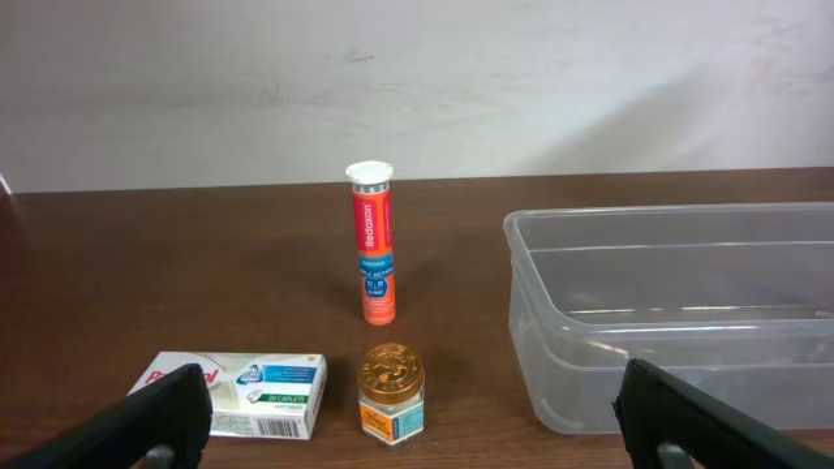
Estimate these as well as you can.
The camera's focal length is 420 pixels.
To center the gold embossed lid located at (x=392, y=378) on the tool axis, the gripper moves 14 millimeters to the left and 110 millimeters down.
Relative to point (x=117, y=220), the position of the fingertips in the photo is lower.
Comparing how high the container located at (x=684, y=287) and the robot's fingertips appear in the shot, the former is higher.
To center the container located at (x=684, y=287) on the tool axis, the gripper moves 225 millimeters to the right and 123 millimeters down.
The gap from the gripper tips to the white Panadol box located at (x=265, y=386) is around 206 millimeters.
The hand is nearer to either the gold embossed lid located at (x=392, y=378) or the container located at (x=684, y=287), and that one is the gold embossed lid.
